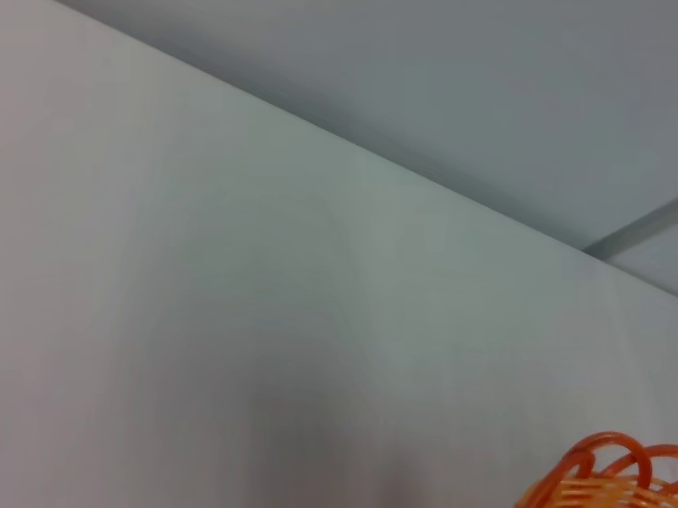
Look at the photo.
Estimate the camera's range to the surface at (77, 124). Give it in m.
Roughly 0.283 m.
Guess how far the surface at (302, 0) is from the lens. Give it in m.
Roughly 0.327 m.
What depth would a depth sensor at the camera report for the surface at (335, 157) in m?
Roughly 0.378 m.
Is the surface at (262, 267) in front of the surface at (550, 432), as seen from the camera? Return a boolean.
True
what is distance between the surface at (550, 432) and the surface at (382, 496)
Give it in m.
Roughly 0.128 m.
